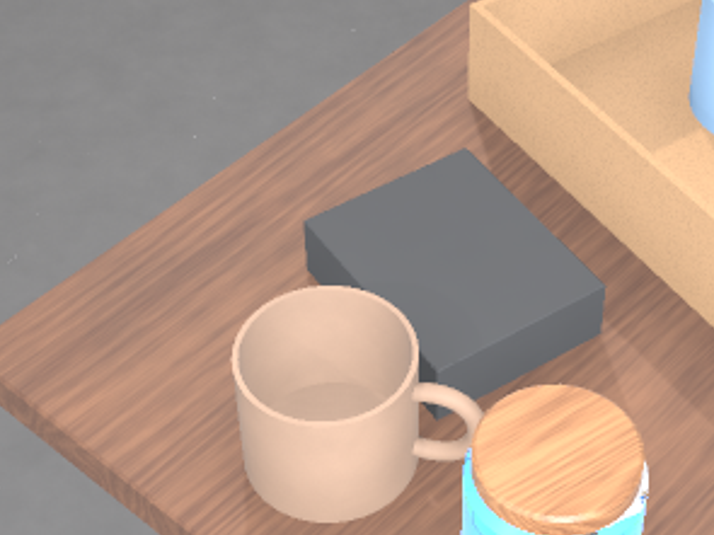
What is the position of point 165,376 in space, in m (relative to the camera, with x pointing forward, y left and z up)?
(0.944, 0.102, -0.059)

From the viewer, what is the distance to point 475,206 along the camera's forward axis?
0.970m

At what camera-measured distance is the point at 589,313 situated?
0.934 metres

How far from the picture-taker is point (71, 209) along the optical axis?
7.773 ft

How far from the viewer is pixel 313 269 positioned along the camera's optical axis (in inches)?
38.82

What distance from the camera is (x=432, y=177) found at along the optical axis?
987 mm

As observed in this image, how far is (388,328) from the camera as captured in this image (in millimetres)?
881

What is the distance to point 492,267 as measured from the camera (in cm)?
93.7

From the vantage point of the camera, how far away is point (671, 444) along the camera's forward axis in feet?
2.953

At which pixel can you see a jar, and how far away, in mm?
[553, 512], 754 mm

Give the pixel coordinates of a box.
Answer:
[461, 274]
